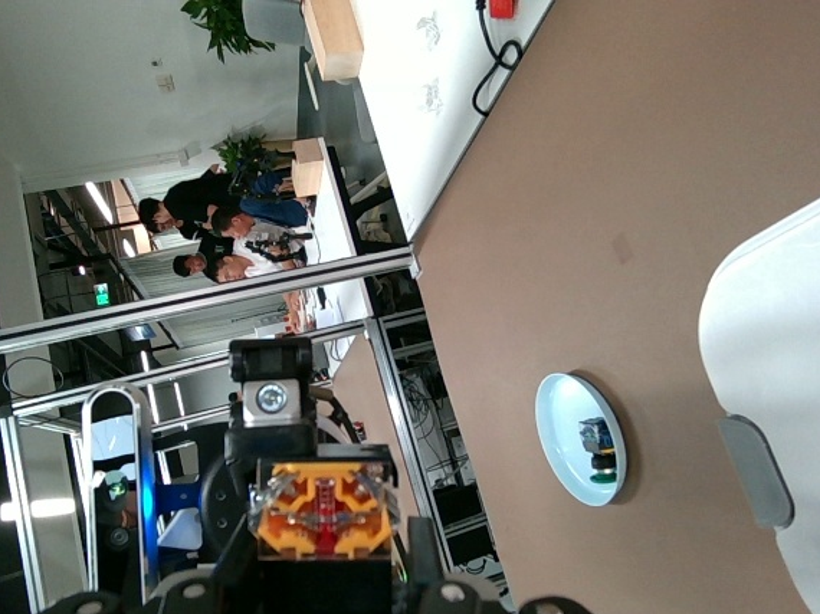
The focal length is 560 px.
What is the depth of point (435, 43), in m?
0.934
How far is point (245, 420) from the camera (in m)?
0.169
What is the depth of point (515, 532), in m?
1.085
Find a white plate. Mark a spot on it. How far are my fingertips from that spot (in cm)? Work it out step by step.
Where the fingertips would meet: at (341, 550), depth ≈ 16.4 cm
White plate: at (567, 399), depth ≈ 77.2 cm
Ahead = object depth − fingertip depth = 77.2 − 16.4 = 60.8 cm
Right of the fingertips ≈ 27.4 cm
Down from the fingertips ≈ 1.2 cm
Straight-line distance = √(ahead² + right² + down²) = √(60.8² + 27.4² + 1.2²) = 66.7 cm
